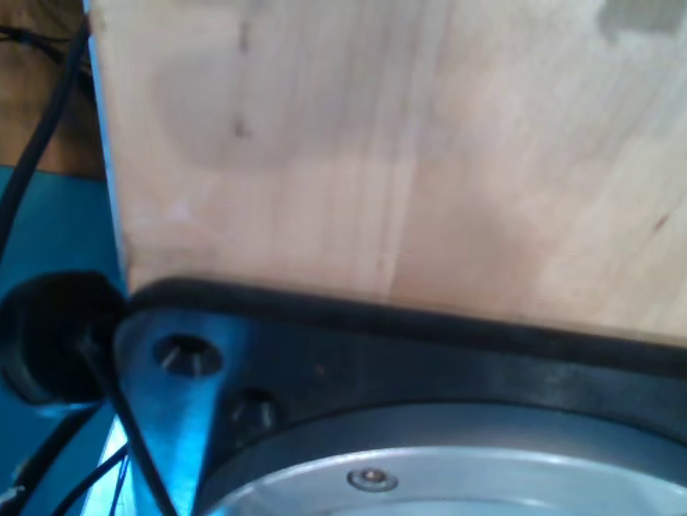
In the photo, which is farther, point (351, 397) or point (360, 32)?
point (351, 397)

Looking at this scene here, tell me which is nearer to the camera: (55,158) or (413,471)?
(413,471)

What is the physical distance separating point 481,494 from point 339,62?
79 mm

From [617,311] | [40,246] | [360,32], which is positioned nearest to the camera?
[360,32]

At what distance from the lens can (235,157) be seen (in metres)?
0.113

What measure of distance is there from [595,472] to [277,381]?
0.053 meters

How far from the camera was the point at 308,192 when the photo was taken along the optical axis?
4.59 inches

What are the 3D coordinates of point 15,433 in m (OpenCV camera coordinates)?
(-0.321, 0.172, 0.827)

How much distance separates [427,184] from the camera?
0.372ft

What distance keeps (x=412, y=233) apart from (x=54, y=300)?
6.5cm

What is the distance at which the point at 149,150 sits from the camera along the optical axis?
11.4 cm

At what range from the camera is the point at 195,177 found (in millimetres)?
117

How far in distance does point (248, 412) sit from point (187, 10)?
0.244 feet

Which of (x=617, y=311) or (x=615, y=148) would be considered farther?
(x=617, y=311)

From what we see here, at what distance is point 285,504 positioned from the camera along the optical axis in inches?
5.98

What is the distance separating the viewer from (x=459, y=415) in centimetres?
13.6

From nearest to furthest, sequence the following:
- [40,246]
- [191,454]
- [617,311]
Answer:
[617,311] < [191,454] < [40,246]

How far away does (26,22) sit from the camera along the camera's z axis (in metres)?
0.999

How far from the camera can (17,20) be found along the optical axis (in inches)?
39.26

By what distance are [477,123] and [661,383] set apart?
5.3cm

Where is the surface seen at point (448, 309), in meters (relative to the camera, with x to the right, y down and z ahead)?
(0.016, 0.008, 0.131)

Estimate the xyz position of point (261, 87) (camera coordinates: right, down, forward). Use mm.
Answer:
(-10, -21, 105)
